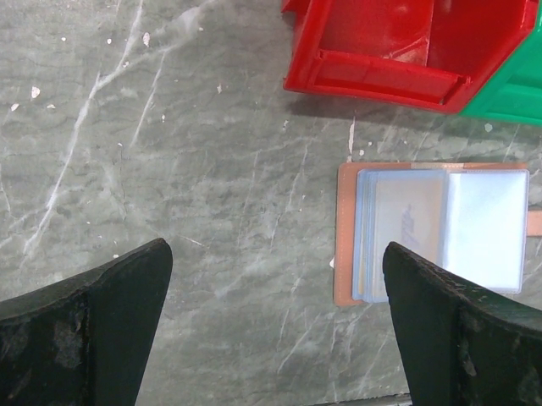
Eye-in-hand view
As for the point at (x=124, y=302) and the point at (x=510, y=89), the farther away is the point at (x=510, y=89).
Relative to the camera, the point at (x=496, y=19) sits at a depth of 8 inches.
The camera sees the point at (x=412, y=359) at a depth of 4 inches.
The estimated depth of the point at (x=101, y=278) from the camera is 4 inches.
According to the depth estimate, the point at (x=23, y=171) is 8 inches from the camera.
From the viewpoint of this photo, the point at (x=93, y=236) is 9 inches away.
